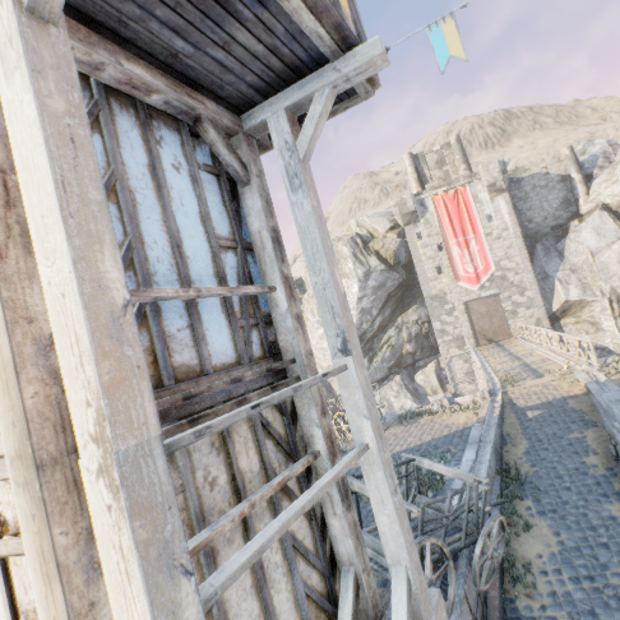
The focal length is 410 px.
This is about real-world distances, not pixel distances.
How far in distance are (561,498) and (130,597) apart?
434 inches

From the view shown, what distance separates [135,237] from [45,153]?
5.01ft

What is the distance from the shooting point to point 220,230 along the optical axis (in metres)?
4.61

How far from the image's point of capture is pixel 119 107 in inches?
152

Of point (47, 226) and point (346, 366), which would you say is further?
point (346, 366)

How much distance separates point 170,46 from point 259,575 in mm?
4711

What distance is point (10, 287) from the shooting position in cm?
234

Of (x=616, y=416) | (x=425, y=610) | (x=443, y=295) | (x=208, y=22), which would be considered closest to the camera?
(x=208, y=22)

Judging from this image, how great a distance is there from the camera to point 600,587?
7.23 m

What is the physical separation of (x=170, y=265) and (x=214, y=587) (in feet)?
8.45

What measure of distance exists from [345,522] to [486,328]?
107 feet

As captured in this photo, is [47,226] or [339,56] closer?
[47,226]

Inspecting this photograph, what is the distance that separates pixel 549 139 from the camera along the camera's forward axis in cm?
7289

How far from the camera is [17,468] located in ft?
7.53

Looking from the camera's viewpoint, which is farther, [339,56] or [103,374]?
[339,56]

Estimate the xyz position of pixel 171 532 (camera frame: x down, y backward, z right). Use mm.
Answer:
(1064, -2046, -651)

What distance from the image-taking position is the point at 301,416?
4.66m

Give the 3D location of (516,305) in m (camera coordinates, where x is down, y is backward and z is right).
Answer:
(-0.39, -32.47, 17.19)

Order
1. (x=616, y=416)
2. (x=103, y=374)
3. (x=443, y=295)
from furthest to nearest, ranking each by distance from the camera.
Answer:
1. (x=443, y=295)
2. (x=616, y=416)
3. (x=103, y=374)

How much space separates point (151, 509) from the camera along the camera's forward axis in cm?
199

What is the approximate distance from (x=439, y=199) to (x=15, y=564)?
35865mm

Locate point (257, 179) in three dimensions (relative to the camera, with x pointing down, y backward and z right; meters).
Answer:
(-1.54, -4.83, -0.60)

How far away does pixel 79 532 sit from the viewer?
229 cm
